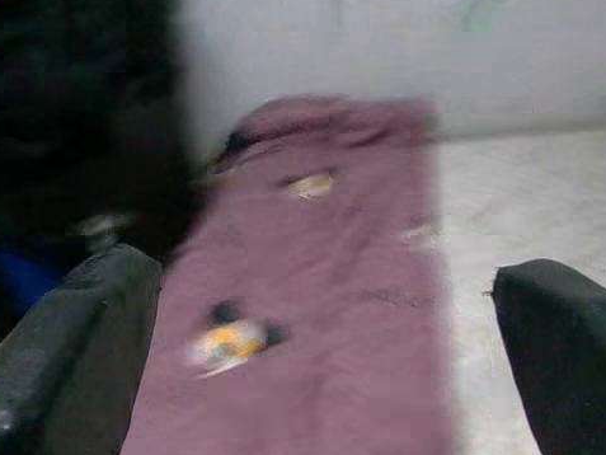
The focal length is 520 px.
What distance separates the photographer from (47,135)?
93.3 centimetres

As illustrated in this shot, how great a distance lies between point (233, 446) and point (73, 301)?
474mm

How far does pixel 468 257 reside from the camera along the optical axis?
30.49 inches

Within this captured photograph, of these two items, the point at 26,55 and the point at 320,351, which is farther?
the point at 26,55

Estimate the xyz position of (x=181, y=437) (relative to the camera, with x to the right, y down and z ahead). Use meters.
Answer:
(-0.125, 0.216, 0.516)

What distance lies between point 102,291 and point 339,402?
48.7 centimetres

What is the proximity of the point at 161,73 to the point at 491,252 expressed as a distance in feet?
2.170

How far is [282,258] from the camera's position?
0.805 metres

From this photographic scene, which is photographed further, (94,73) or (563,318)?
(94,73)

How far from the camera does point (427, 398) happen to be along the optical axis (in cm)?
51.5

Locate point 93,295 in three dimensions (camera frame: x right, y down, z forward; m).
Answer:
(-0.030, 0.010, 0.073)

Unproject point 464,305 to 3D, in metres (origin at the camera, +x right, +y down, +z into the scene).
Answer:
(0.210, 0.102, 0.673)

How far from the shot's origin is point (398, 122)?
1.131 meters

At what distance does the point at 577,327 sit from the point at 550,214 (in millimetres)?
860

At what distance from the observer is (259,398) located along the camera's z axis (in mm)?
550

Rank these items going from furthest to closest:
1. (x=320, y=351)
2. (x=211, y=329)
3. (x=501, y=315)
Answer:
(x=211, y=329) → (x=320, y=351) → (x=501, y=315)

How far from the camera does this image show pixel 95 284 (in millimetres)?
76

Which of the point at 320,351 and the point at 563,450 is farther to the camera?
the point at 320,351

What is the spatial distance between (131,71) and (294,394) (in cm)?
65.4

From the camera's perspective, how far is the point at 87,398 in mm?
66

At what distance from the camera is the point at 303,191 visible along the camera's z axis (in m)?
1.005

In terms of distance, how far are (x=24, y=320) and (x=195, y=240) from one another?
84.3cm

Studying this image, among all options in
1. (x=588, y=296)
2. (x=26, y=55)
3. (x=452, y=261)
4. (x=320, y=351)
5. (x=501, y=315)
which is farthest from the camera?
(x=26, y=55)
